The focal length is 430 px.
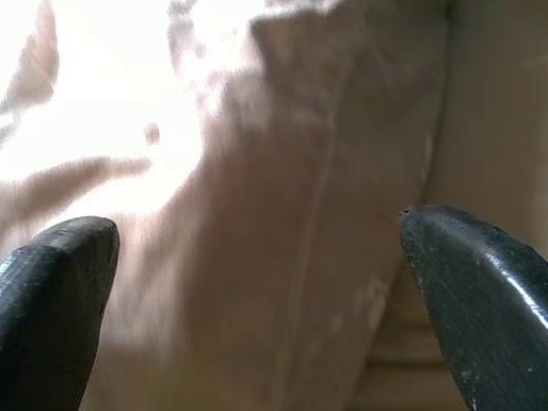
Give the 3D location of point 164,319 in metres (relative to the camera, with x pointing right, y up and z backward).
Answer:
(-0.029, -0.030, -0.110)

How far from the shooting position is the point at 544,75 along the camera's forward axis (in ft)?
0.968

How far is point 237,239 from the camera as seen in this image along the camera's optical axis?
0.420 feet

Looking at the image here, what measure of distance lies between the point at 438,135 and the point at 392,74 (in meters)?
0.068

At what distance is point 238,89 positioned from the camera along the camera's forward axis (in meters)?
0.150

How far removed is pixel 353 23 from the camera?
196 mm

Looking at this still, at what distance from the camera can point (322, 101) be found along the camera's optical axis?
16.8cm

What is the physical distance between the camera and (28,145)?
15.5cm

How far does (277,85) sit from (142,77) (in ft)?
0.183

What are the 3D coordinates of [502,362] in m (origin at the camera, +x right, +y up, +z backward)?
(0.035, -0.024, -0.066)

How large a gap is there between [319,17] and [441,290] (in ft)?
0.469

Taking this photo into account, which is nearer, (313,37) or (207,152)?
(207,152)

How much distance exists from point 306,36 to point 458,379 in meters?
0.144

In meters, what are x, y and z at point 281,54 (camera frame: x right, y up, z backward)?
(0.003, 0.059, -0.168)

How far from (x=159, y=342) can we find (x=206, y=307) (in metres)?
0.015

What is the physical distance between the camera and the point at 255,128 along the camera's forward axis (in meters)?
0.141

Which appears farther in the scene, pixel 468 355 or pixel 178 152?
pixel 178 152

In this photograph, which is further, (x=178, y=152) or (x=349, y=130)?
(x=349, y=130)

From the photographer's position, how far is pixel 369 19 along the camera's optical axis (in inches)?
8.08

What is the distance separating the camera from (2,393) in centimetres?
5.4

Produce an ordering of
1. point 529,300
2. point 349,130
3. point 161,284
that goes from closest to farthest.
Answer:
point 529,300
point 161,284
point 349,130

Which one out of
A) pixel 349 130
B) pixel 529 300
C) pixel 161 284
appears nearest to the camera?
pixel 529 300

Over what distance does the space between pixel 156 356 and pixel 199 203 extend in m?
0.043
